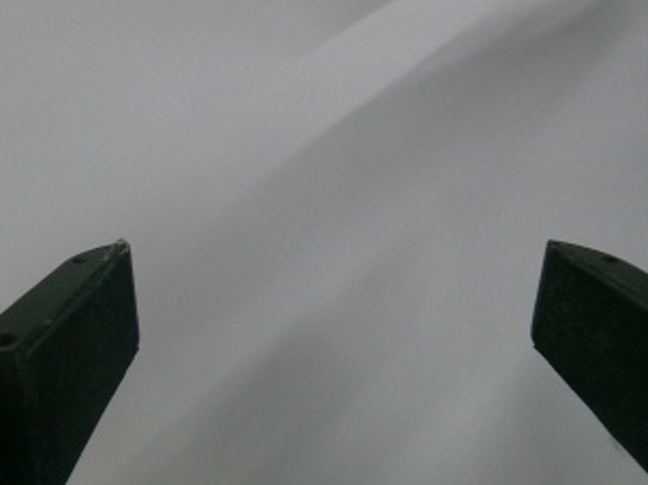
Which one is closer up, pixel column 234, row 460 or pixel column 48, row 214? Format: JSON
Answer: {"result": "pixel column 234, row 460"}
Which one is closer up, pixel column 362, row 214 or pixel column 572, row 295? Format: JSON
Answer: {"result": "pixel column 572, row 295"}
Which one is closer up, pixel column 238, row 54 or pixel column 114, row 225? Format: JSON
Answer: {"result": "pixel column 114, row 225"}
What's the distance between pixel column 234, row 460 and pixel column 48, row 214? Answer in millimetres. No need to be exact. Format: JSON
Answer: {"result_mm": 118}
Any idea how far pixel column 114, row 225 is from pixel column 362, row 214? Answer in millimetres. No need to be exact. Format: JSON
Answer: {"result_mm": 95}
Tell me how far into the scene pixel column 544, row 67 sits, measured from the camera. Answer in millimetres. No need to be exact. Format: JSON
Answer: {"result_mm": 219}
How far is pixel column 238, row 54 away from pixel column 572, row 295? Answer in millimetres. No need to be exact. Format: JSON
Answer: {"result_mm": 191}
